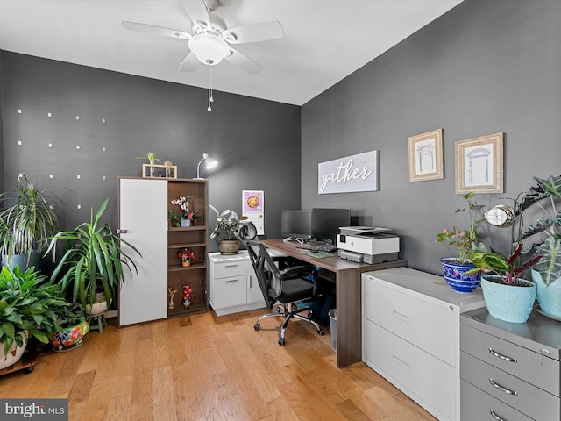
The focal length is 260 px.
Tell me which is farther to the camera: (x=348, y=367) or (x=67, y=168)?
(x=67, y=168)

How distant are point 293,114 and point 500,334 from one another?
350 cm

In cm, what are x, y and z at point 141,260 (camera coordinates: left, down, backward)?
(148, 53, -279)

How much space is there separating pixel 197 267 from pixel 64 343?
1.31m

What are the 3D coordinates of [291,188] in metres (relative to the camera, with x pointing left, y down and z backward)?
(-0.16, -0.34, -3.93)

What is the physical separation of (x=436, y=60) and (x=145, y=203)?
300cm

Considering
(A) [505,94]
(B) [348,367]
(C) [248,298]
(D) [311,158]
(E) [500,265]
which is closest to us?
(E) [500,265]

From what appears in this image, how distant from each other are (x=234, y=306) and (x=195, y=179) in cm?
154

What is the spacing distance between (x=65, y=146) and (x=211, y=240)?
1848 mm

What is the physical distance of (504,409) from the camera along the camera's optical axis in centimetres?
121

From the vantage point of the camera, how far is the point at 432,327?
1575 millimetres

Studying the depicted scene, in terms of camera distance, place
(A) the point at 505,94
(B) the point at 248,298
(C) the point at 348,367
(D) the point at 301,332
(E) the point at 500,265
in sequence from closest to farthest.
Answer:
(E) the point at 500,265
(A) the point at 505,94
(C) the point at 348,367
(D) the point at 301,332
(B) the point at 248,298

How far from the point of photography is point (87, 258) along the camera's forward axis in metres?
2.46

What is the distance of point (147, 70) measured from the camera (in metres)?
2.92

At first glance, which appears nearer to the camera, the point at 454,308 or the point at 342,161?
the point at 454,308

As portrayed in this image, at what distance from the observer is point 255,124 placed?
3689 mm

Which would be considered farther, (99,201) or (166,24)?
(99,201)

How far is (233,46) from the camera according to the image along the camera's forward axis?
2.43 metres

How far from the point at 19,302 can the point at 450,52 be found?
12.2 feet

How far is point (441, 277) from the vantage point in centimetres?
197

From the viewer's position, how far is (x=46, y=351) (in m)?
2.24

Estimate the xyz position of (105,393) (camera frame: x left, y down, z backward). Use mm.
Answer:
(1169, 1222, -1753)

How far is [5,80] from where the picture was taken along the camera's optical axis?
8.37 ft
